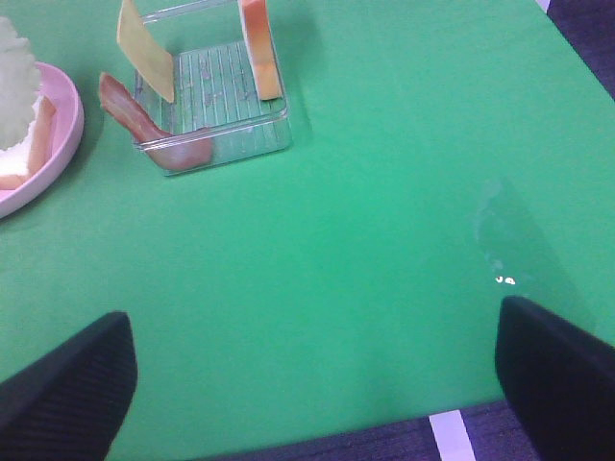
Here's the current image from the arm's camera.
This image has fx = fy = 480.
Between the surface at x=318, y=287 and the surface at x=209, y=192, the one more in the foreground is the surface at x=318, y=287.
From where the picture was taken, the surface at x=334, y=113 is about 45 cm away.
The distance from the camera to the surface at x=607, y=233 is 35 cm.
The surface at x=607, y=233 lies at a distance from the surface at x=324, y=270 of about 20 cm.
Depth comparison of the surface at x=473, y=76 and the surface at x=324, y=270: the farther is the surface at x=473, y=76.
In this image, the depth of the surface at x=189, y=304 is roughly 36 cm.
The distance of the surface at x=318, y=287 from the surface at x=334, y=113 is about 18 cm.
